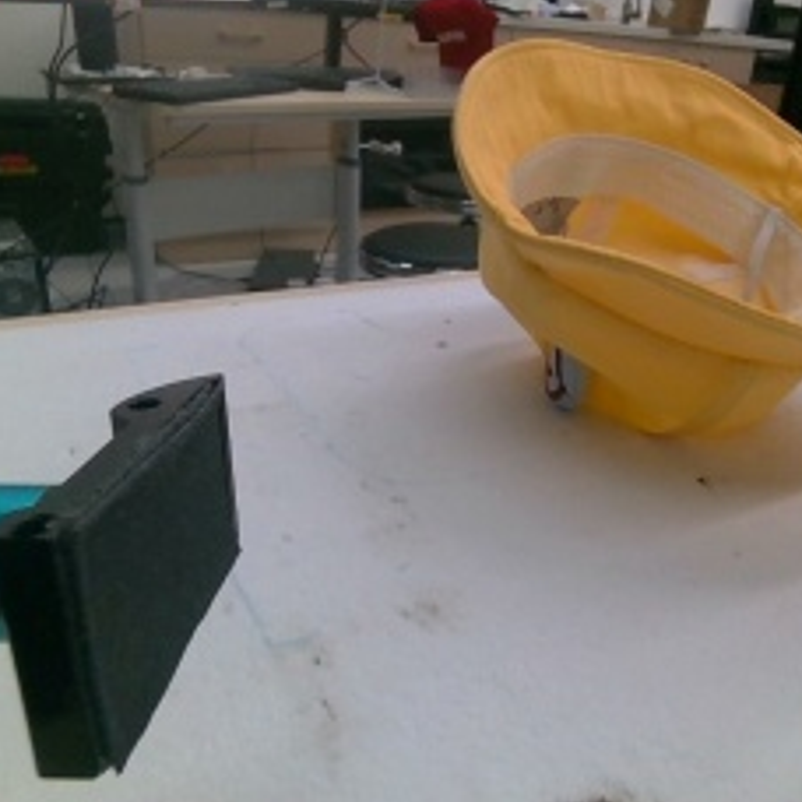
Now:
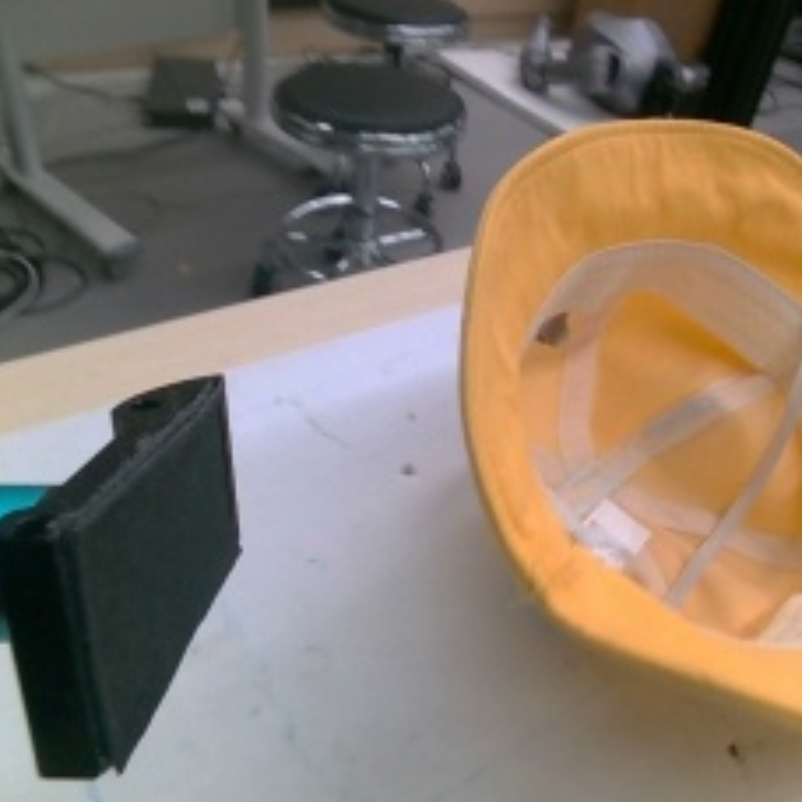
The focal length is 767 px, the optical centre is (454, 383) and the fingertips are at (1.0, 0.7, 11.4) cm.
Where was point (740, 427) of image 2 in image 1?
[717, 288]
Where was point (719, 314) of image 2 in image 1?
[690, 212]
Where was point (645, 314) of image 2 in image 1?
[637, 229]
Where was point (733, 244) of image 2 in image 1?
[691, 151]
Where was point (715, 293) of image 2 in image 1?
[684, 194]
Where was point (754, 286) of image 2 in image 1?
[713, 185]
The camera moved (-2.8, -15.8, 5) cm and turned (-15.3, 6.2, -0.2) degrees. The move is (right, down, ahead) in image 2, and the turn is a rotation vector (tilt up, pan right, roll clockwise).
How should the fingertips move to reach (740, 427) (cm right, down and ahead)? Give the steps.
Match in image 1: (717, 288)
Lens distortion: small
Corrected for the turn = (717, 288) rotated by (15.3, -6.2, 0.2) degrees = (643, 75)
Shift in y = 75 - 427 = -352 px
Pixels from centre = 75 - 383 = -308 px
Depth = (focal length × move down - pixels from centre × move ahead) / shift = (767 × (-15.8) - (-308) × 5) / (-352) = (-12118.6 - (-1540)) / (-352) = -10578.6 / (-352) = 30.1 cm
Right of the camera = (x - centre x) × depth / focal length = (740 - 454) × 30.1 / 767 = 11.2 cm
Down from the camera = (y - centre y) × depth / focal length = (427 - 383) × 30.1 / 767 = 1.7 cm
From the fingertips = (right, down, depth) - fingertips = (11.2, 1.7, 30.1) - (1.0, 0.7, 11.4) = (10.2, 1.0, 18.7) cm
Between the fingers? no
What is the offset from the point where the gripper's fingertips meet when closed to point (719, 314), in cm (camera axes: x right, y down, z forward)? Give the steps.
Match in image 1: (690, 212)
Lens distortion: small
Corrected for the turn = (690, 212) rotated by (15.3, -6.2, 0.2) degrees = (621, -13)
Shift in y = -13 - 314 = -327 px
Pixels from centre = -13 - 383 = -396 px
Depth = (focal length × move down - pixels from centre × move ahead) / shift = (767 × (-15.8) - (-396) × 5) / (-327) = (-12118.6 - (-1980)) / (-327) = -10138.6 / (-327) = 31.0 cm
Right of the camera = (x - centre x) × depth / focal length = (719 - 454) × 31.0 / 767 = 10.7 cm
Down from the camera = (y - centre y) × depth / focal length = (314 - 383) × 31.0 / 767 = -2.8 cm
From the fingertips = (right, down, depth) - fingertips = (10.7, -2.8, 31.0) - (1.0, 0.7, 11.4) = (9.7, -3.5, 19.6) cm
Between the fingers? no
